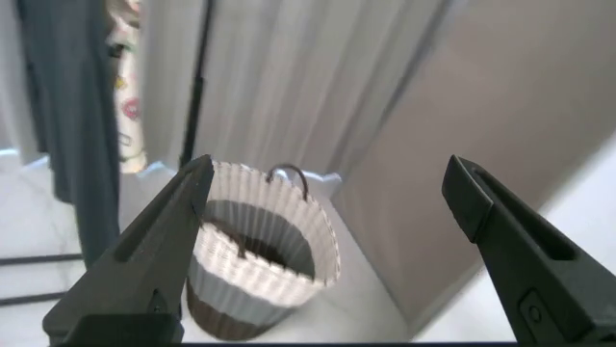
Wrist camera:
I want the one farther from the camera, the point at <115, 36> or the point at <47, 233>.
Answer: The point at <47, 233>.
Is the point at <278, 13> in excess of 900 millimetres from the lens?
Answer: Yes.
Depth reading at the point at <93, 130>?
Answer: 536 millimetres.
How far is the point at <481, 109> from me, looking through this camera?
Answer: 1133 millimetres.
Can you tell me whether the point at <163, 14> or the point at <141, 187> is closer to the camera?
Answer: The point at <163, 14>.
